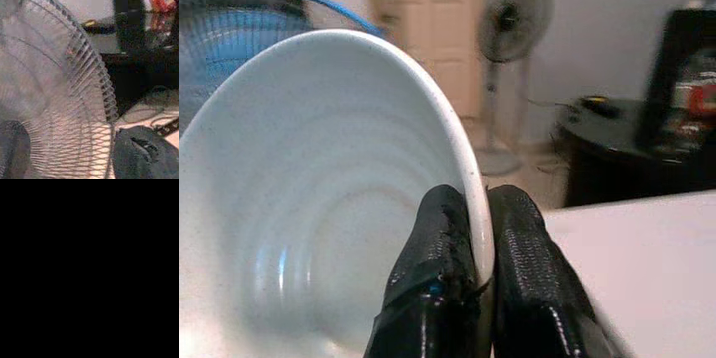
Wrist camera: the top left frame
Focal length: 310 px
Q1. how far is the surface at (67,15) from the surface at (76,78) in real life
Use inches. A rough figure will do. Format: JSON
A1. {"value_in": 3}

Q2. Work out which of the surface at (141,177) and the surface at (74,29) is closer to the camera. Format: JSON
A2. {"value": "surface at (141,177)"}

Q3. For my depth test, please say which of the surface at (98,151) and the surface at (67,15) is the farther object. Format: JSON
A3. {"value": "surface at (98,151)"}

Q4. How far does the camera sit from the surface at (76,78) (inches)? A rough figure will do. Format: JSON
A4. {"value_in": 15}

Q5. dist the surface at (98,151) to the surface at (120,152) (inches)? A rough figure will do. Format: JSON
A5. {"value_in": 13}

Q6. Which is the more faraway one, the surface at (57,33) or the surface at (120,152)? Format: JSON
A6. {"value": "surface at (57,33)"}

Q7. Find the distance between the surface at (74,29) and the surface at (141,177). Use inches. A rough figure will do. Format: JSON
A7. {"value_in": 12}

